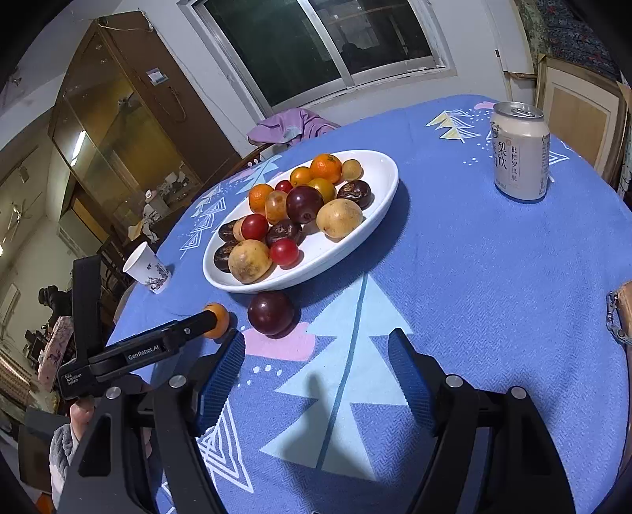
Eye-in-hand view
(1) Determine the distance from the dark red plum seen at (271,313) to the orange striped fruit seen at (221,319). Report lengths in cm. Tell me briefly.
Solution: Estimated: 6.0 cm.
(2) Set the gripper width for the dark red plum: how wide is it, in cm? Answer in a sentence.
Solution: It's about 4.0 cm across.
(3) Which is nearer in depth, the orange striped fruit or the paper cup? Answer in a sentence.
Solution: It's the orange striped fruit.
